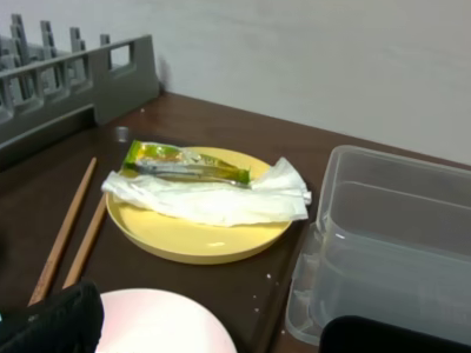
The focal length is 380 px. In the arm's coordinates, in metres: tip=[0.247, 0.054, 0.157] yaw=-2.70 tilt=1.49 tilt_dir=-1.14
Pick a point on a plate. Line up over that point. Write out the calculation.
Plate: pixel (179, 240)
Spot straight below the gripper: below the image
Gap right in the image ~ -0.081 m
Gap up in the image ~ 0.208 m
Image right, in the arm's axes = (cos(yaw), sin(yaw)) = (cos(-2.70), sin(-2.70)) = (-0.904, -0.427)
Image up, in the arm's axes = (-sin(yaw), cos(yaw)) = (0.427, -0.904)
Move = gap right * image right + gap up * image up = -0.081 * (-0.904, -0.427) + 0.208 * (0.427, -0.904) = (0.162, -0.153) m
New position = tip + move = (0.247, 0.054) + (0.162, -0.153) = (0.409, -0.099) m
Distance to move = sqrt(0.162**2 + (-0.153)**2) = 0.223 m
Already lined up (within 0.02 m)? 0.223 >= 0.02, so no
